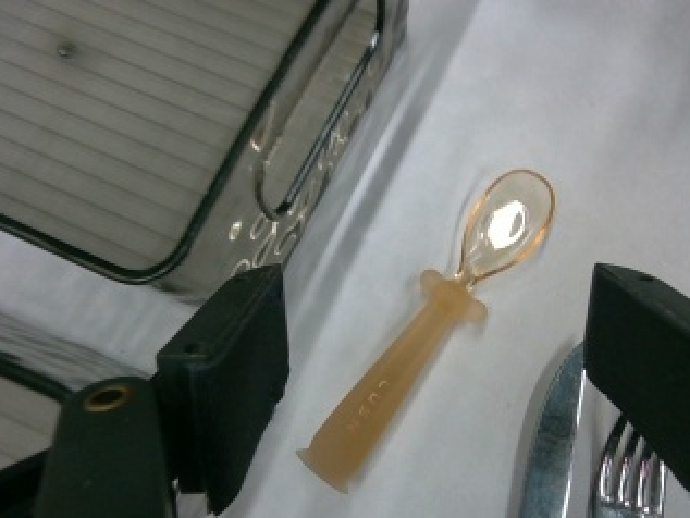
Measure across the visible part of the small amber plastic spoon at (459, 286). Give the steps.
Physical size ≈ 13.9 cm
Edge pixels: (318, 475), (541, 178)
Size in the image = √((541 − 318)² + (475 − 178)²) = 371 px
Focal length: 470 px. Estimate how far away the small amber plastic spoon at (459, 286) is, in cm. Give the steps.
Distance from the camera = focal length × physical size / size in the image = 470 × 13.9 / 371 = 17.6 cm
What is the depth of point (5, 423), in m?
0.161
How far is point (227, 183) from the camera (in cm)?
10.8
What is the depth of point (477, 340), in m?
0.174
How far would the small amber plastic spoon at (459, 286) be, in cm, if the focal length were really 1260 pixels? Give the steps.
Distance from the camera = focal length × physical size / size in the image = 1260 × 13.9 / 371 = 47.2 cm
